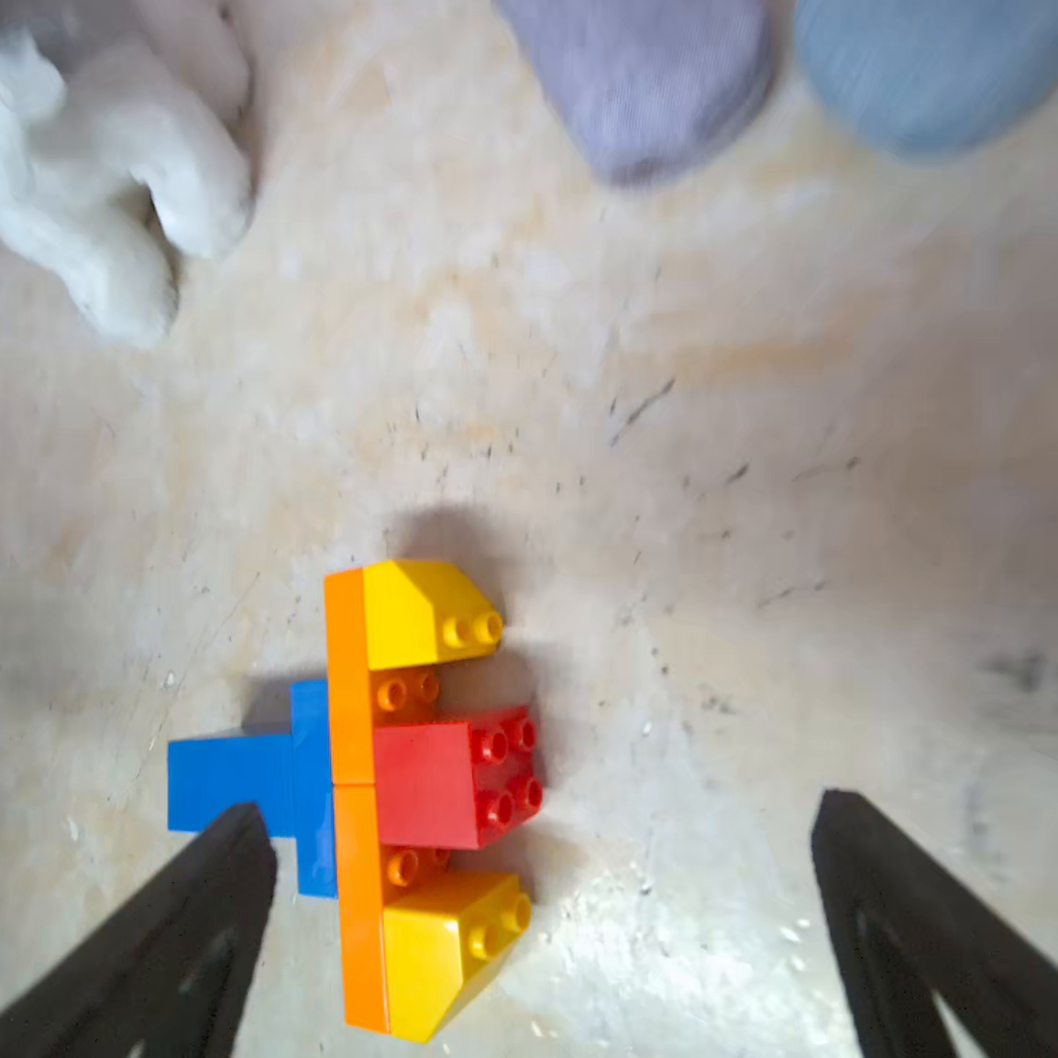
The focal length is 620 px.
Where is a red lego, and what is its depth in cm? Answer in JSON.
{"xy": [460, 788], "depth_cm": 17.7}
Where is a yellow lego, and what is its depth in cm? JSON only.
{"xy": [454, 926], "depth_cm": 17.1}
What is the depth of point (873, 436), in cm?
16.4
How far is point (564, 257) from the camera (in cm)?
22.1
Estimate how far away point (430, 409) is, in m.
0.24
